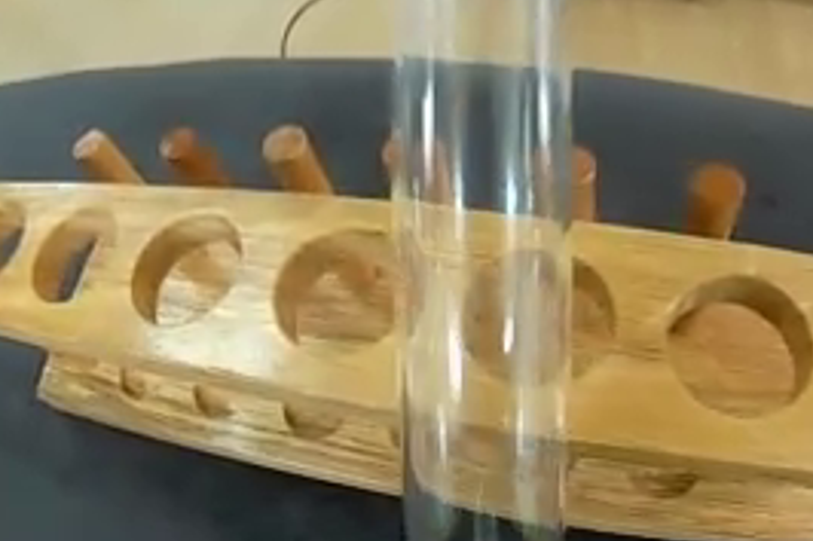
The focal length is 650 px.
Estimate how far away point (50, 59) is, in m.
1.533
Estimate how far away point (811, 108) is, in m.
0.209
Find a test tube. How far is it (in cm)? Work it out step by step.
Location: (481, 123)
Edge pixels: (401, 417), (563, 417)
Apparent span = 563 - 401 = 162 px
Physical span ≈ 2.2 cm
Distance from the camera = focal length × physical span / apparent span = 650 × 2.2 / 162 = 8.8 cm
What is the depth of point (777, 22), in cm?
125.6
